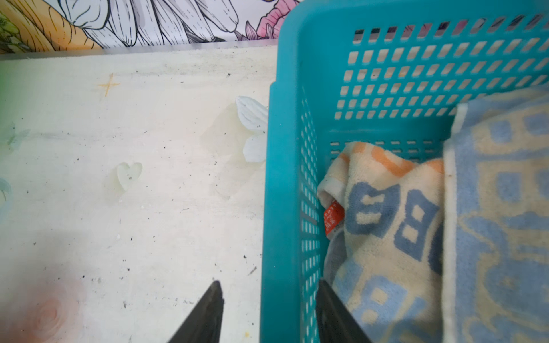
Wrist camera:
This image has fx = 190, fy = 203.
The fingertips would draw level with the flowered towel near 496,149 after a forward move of 55 mm.
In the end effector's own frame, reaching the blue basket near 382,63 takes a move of 87 mm to the right, 97 mm up and 104 mm forward.
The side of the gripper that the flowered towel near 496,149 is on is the right.
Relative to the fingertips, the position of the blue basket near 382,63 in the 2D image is higher.
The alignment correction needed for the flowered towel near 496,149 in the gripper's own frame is 147 mm to the right and 50 mm up.
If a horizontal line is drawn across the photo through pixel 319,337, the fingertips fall above it.
